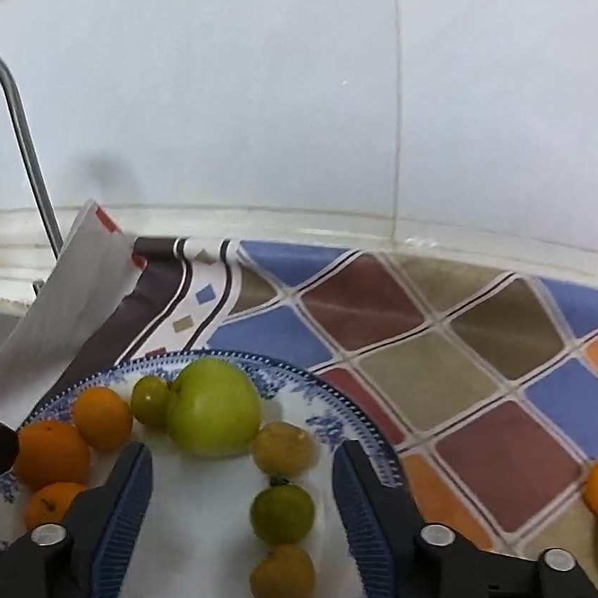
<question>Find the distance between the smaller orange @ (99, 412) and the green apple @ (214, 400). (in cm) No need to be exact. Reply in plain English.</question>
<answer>The Euclidean distance from the smaller orange @ (99, 412) to the green apple @ (214, 400) measures 6 centimetres.</answer>
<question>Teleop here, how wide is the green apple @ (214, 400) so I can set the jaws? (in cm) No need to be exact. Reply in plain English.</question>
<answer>A grasp on the green apple @ (214, 400) requires a jaw opening of about 5 centimetres.</answer>
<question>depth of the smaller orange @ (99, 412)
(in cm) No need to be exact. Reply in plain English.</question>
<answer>The depth of the smaller orange @ (99, 412) is 22 centimetres.</answer>
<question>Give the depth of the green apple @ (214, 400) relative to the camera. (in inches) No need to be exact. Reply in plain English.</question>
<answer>The green apple @ (214, 400) is at a depth of 8 inches.</answer>
